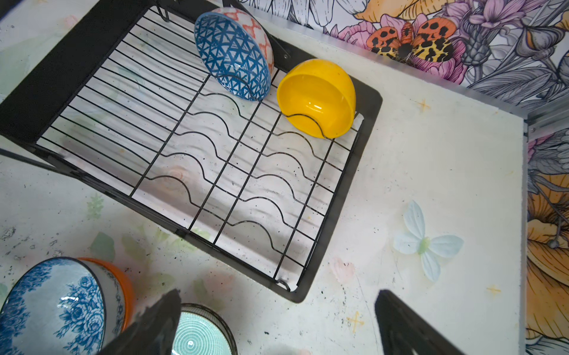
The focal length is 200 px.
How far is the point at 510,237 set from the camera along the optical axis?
1.088 feet

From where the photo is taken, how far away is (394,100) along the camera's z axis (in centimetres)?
36.6

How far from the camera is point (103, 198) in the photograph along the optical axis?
283mm

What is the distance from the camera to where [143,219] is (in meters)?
0.283

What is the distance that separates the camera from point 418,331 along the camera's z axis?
0.223ft

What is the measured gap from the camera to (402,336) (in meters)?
0.075

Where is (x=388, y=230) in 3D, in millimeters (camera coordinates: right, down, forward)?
(173, 62, 314)

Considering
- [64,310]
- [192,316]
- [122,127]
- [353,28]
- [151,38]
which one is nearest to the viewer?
[192,316]

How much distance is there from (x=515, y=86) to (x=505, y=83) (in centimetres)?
1.9

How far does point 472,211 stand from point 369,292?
0.224m

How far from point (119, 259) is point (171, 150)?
15.6 cm

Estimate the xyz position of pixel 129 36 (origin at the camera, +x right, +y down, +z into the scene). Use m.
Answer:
(-0.243, -0.233, 0.325)

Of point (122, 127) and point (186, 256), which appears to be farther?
point (122, 127)

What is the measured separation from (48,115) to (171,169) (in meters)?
0.169

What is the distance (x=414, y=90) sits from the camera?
375 millimetres

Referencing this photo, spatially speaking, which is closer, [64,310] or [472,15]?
[64,310]

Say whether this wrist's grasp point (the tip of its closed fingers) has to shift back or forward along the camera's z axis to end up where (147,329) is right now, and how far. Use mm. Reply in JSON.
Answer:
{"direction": "back", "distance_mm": 26}

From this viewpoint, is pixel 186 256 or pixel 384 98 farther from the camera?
pixel 384 98

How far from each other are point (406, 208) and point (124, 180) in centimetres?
43.5

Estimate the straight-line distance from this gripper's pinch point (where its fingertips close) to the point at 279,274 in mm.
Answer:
198

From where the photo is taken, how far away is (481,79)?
1.285 feet

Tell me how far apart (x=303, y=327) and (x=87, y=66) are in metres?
0.468

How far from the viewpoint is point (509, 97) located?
40.4 centimetres

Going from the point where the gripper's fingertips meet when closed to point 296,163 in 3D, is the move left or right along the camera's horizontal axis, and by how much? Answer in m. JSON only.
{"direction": "right", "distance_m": 0.027}

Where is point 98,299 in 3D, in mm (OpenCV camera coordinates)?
(-213, 122, 234)

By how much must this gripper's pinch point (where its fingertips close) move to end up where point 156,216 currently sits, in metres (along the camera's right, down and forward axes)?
(-0.135, -0.021, 0.127)

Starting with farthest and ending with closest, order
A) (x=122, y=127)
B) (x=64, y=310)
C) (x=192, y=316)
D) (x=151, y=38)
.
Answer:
1. (x=151, y=38)
2. (x=122, y=127)
3. (x=64, y=310)
4. (x=192, y=316)
